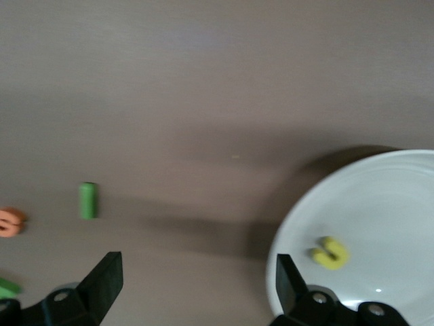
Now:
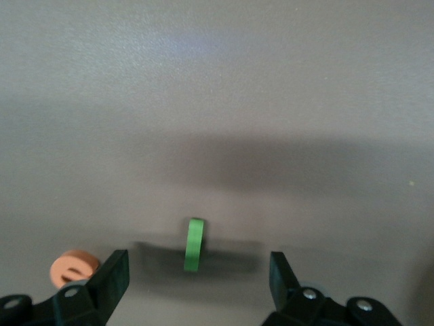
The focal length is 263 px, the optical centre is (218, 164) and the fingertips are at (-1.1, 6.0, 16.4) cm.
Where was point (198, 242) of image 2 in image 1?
[89, 198]
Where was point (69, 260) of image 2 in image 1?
[1, 213]
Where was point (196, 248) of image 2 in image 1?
[88, 203]
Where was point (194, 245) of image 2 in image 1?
[87, 200]
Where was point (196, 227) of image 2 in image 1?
[87, 188]
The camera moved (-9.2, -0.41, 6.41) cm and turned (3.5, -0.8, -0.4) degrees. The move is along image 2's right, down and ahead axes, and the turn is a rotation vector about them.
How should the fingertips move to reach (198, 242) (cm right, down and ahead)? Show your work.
Same point in image 1: (89, 198)
Lens distortion: small
With the camera's turn undone = (89, 198) rotated by (-3.5, 0.8, 0.4) degrees = (92, 213)
Disparity in x = 92 - 198 = -106 px
Pixels from centre = 92 - 218 = -126 px
Depth = (focal length * move right - pixels from centre * move ahead) / disparity = (263 * (-9.2) - (-126) * 6.41) / (-106) = (-2419.6 - (-807.66)) / (-106) = -1611.94 / (-106) = 15.2 cm
Right of the camera = (x - centre x) * depth / focal length = (198 - 218) * 15.2 / 263 = -1.2 cm
Down from the camera = (y - centre y) * depth / focal length = (242 - 164) * 15.2 / 263 = 4.5 cm
From the fingertips = (right, down, depth) - fingertips = (-1.2, 4.5, 15.2) - (-1.1, 6.0, 16.4) = (-0.1, -1.5, -1.2) cm
Between the fingers? maybe
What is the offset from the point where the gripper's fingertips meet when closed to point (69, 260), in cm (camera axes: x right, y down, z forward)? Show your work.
Same point in image 1: (1, 213)
Lens distortion: small
With the camera's turn undone = (1, 213) rotated by (-3.5, 0.8, 0.4) degrees = (4, 228)
Disparity in x = 4 - 69 = -65 px
Pixels from centre = 4 - 218 = -214 px
Depth = (focal length * move right - pixels from centre * move ahead) / disparity = (263 * (-9.2) - (-214) * 6.41) / (-65) = (-2419.6 - (-1371.74)) / (-65) = -1047.86 / (-65) = 16.1 cm
Right of the camera = (x - centre x) * depth / focal length = (69 - 218) * 16.1 / 263 = -9.1 cm
Down from the camera = (y - centre y) * depth / focal length = (260 - 164) * 16.1 / 263 = 5.9 cm
From the fingertips = (right, down, depth) - fingertips = (-9.1, 5.9, 16.1) - (-1.1, 6.0, 16.4) = (-8.0, -0.1, -0.3) cm
Between the fingers? no
